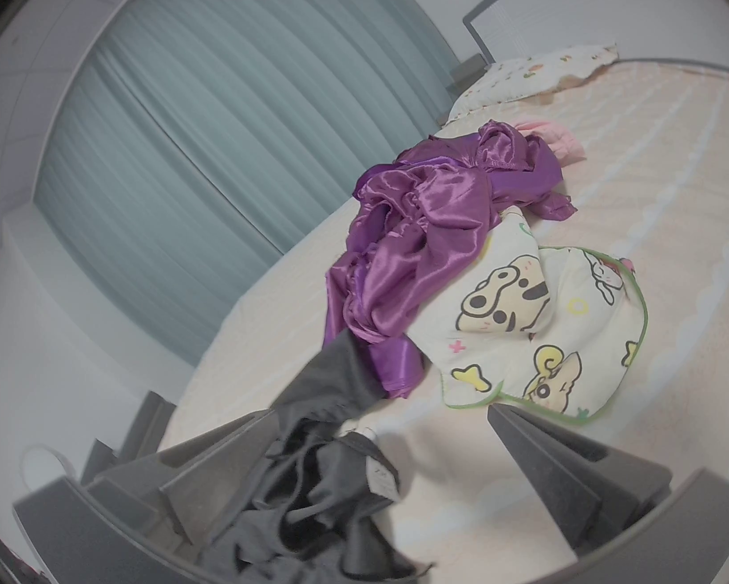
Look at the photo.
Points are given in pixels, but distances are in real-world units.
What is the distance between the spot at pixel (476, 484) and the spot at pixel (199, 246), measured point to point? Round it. 190 cm
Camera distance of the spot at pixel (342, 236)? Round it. I'd say 63 cm.
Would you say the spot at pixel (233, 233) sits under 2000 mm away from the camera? Yes
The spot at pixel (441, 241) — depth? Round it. Around 13 cm.
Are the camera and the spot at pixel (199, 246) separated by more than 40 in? Yes
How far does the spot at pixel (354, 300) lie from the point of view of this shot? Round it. Somewhere near 20 cm.
